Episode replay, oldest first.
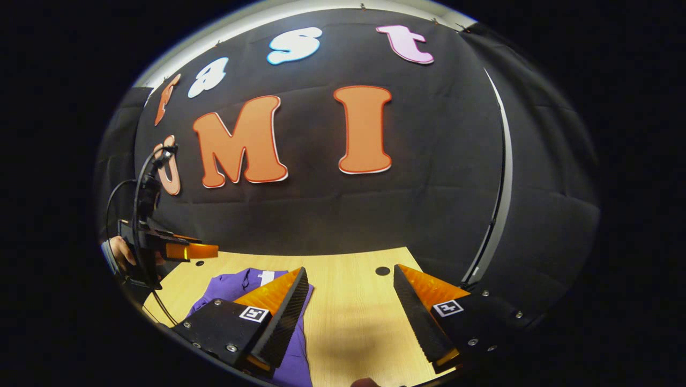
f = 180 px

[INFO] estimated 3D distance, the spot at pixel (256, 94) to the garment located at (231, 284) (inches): 28.4
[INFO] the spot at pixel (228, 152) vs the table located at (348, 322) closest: table located at (348, 322)
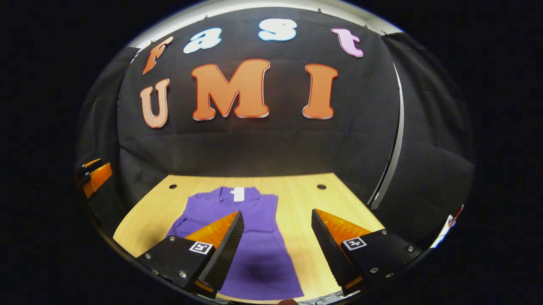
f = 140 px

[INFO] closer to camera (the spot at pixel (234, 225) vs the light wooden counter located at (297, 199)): spot at pixel (234, 225)
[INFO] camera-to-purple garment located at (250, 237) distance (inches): 13.8
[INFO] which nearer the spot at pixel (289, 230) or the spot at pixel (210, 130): spot at pixel (289, 230)
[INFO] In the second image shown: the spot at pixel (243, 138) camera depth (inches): 24.9
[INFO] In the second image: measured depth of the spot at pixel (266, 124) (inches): 23.8
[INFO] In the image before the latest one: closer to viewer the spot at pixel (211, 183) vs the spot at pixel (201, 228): spot at pixel (211, 183)
